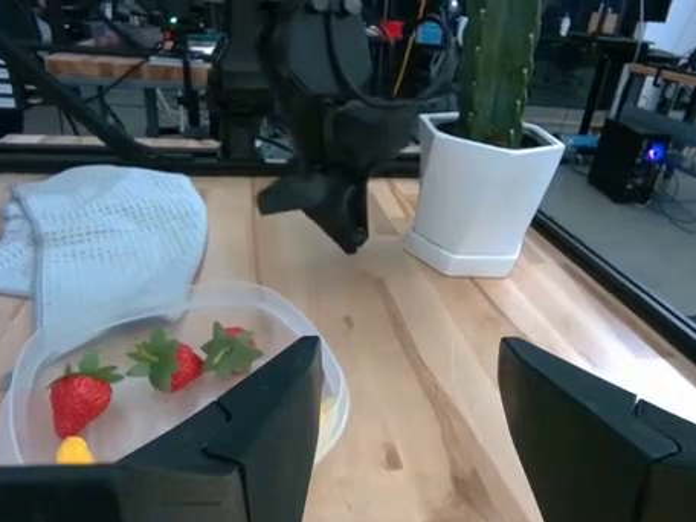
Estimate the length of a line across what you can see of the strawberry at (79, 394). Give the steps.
Actual span ≈ 3.0 cm
Edges: (60, 377), (100, 413)
Apparent span = √((100 − 60)² + (413 − 377)²) = 54 px
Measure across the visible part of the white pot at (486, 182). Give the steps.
Actual span ≈ 11.2 cm
Edges: (419, 190), (539, 204)
Apparent span = √((539 − 419)² + (204 − 190)²) = 121 px
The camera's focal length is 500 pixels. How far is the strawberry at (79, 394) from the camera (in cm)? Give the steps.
Depth = focal length × actual span ÷ apparent span = 500 × 3.0 ÷ 54 = 27.8 cm
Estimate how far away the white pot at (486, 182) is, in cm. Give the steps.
Depth = focal length × actual span ÷ apparent span = 500 × 11.2 ÷ 121 = 46.3 cm
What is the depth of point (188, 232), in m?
0.49
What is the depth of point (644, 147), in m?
2.99
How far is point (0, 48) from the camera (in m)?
0.58
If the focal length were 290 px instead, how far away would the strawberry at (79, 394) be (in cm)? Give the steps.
Depth = focal length × actual span ÷ apparent span = 290 × 3.0 ÷ 54 = 16.1 cm
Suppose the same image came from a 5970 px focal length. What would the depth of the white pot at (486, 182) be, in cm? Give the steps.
Depth = focal length × actual span ÷ apparent span = 5970 × 11.2 ÷ 121 = 552.6 cm
